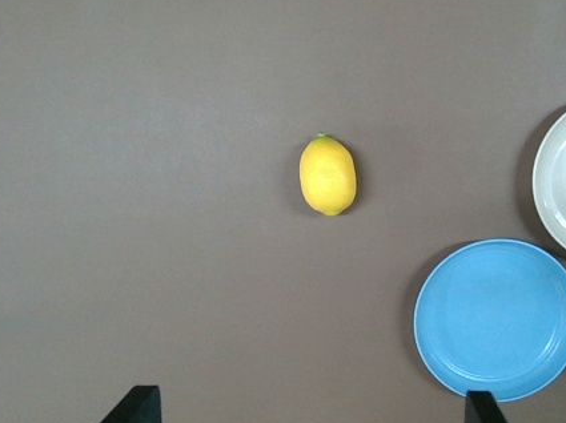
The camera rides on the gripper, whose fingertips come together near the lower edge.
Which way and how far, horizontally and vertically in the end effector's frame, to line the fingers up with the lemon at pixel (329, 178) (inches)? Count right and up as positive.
(-0.3, 2.9)
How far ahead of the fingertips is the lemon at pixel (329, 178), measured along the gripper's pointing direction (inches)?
15.8
